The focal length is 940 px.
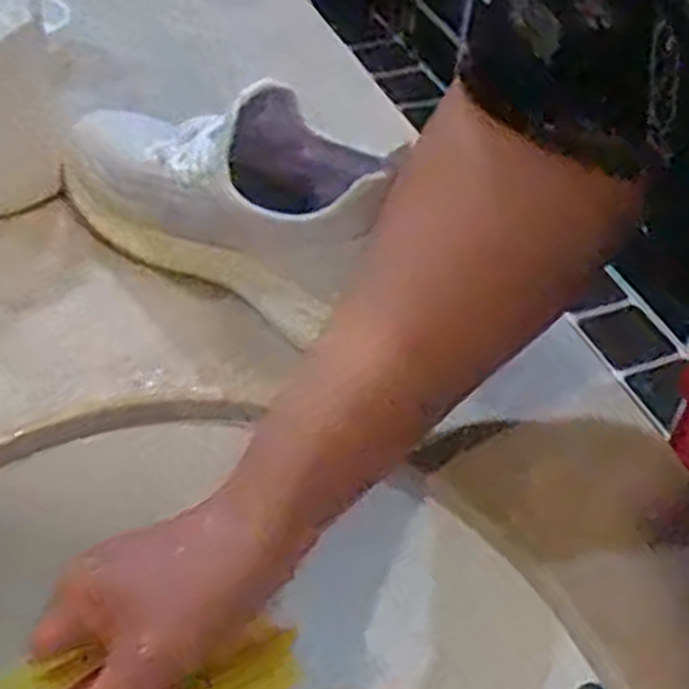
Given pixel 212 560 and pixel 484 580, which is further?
pixel 484 580

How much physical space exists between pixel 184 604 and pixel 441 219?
19.2 cm

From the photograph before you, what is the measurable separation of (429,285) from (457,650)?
207mm

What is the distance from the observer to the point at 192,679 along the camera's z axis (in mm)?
405

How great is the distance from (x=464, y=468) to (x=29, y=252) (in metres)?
0.28

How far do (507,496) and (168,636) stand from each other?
0.17m

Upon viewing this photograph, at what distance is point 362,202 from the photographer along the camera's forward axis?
0.44 meters

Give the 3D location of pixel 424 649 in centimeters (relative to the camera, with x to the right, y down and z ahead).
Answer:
(4.2, 15.8, 50.6)

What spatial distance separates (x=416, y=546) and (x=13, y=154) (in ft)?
1.27

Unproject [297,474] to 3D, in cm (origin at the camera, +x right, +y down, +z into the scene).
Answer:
(-2.0, 5.5, 40.6)

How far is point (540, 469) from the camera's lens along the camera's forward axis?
47.7cm

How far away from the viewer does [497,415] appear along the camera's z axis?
0.50 metres

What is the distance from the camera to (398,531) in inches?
20.15

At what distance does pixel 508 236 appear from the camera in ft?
1.30

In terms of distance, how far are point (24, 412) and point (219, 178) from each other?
15.2 cm

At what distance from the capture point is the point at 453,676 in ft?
1.63

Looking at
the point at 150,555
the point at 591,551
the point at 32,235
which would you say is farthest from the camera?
the point at 32,235

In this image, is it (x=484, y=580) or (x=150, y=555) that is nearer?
(x=150, y=555)

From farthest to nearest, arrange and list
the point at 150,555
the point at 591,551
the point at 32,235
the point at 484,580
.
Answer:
the point at 32,235, the point at 484,580, the point at 591,551, the point at 150,555

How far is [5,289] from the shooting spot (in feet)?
1.74

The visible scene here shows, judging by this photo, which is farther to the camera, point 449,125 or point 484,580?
point 484,580

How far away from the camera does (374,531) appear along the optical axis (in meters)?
0.52

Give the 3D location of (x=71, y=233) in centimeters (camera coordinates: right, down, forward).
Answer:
(-16.4, -6.7, 56.3)
